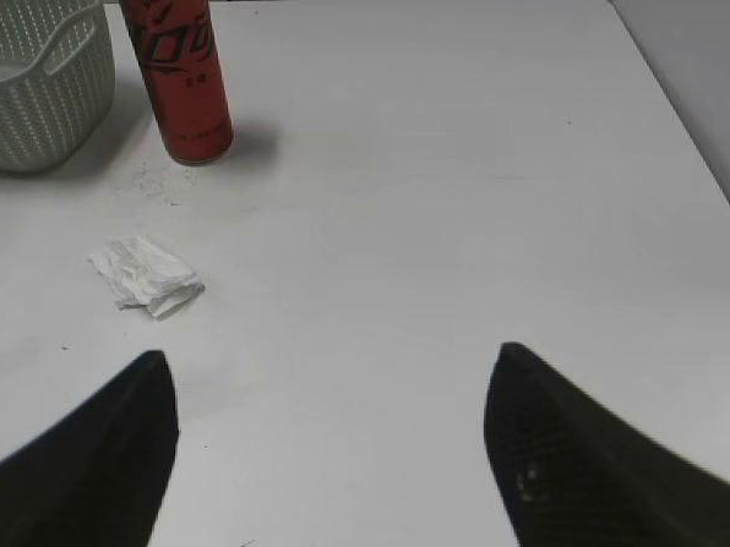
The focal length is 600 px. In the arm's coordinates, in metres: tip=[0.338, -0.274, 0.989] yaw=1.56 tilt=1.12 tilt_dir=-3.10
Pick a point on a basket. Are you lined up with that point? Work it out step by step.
Basket: pixel (20, 109)
Where the gripper would land, going straight down: below the image
Gap right in the image: about -0.214 m
Gap up in the image: about 0.282 m
Image right, in the arm's axes = (cos(yaw), sin(yaw)) = (cos(1.56), sin(1.56)) = (0.011, 1.000)
Image up, in the arm's axes = (-sin(yaw), cos(yaw)) = (-1.000, 0.011)
Move = gap right * image right + gap up * image up = -0.214 * (0.011, 1.000) + 0.282 * (-1.000, 0.011) = (-0.284, -0.211) m
Goal = tip + move = (0.338, -0.274) + (-0.284, -0.211) = (0.054, -0.485) m
Distance to move = sqrt((-0.284)^2 + (-0.211)^2) = 0.354 m
Lined up (within 0.02 m)? 0.354 >= 0.02, so no
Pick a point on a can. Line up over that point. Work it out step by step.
Can: pixel (180, 74)
Where the gripper would land, going straight down: below the image
Gap right in the image: about -0.108 m
Gap up in the image: about 0.298 m
Image right, in the arm's axes = (cos(yaw), sin(yaw)) = (cos(1.56), sin(1.56)) = (0.011, 1.000)
Image up, in the arm's axes = (-sin(yaw), cos(yaw)) = (-1.000, 0.011)
Move = gap right * image right + gap up * image up = -0.108 * (0.011, 1.000) + 0.298 * (-1.000, 0.011) = (-0.299, -0.105) m
Goal = tip + move = (0.338, -0.274) + (-0.299, -0.105) = (0.039, -0.379) m
Distance to move = sqrt((-0.299)^2 + (-0.105)^2) = 0.317 m
Lined up before the move (within 0.02 m)? 0.317 >= 0.02, so no
